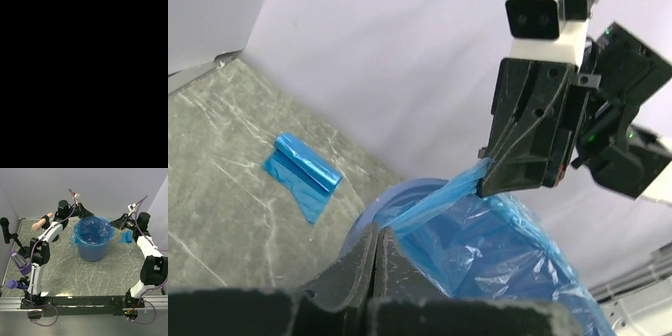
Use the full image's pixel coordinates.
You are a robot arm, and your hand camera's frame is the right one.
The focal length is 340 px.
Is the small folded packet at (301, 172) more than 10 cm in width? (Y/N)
N

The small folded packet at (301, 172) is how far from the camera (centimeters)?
55.0 cm

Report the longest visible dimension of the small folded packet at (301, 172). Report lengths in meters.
0.116 m

